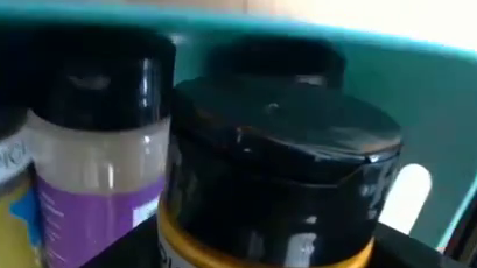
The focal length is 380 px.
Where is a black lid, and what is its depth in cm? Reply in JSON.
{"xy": [272, 120], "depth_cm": 6.4}
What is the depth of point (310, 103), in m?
0.08
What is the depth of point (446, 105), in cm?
12.7
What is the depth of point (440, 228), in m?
0.15
